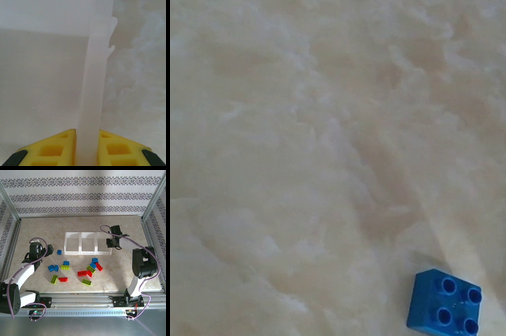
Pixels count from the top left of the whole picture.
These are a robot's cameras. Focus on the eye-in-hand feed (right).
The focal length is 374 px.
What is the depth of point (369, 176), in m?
0.24
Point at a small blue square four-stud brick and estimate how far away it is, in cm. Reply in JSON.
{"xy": [445, 306], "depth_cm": 19.8}
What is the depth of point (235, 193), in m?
0.21
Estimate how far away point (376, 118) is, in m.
0.26
